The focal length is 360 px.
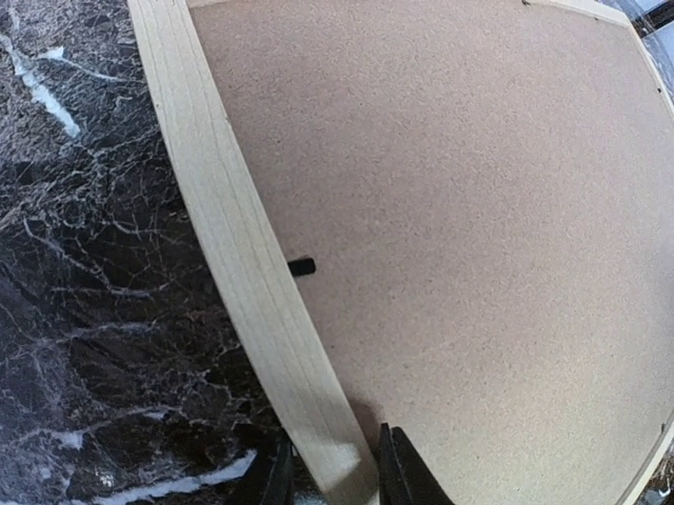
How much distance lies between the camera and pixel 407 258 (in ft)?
0.372

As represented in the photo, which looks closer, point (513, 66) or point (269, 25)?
point (269, 25)

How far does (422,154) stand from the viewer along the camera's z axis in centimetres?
12.2

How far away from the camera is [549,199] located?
0.135 meters

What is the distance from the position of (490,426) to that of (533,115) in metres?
0.136

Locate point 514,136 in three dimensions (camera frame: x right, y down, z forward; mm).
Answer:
(80, -50, 135)

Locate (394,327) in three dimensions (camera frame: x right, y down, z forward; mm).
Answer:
(20, 23, 108)

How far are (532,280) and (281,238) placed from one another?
3.81 inches

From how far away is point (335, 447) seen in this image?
3.48 inches

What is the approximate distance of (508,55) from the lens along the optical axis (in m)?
0.145

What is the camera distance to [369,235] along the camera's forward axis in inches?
4.37

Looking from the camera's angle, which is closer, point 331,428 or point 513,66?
point 331,428

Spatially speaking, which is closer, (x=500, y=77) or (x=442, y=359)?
(x=442, y=359)

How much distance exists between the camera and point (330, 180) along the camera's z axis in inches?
4.37

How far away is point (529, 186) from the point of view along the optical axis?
13.3 centimetres

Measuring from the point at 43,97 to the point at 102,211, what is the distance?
54mm

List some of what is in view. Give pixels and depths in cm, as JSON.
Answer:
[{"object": "moulding", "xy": [237, 243], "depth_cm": 9.2}]

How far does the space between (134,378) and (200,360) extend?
0.074 ft
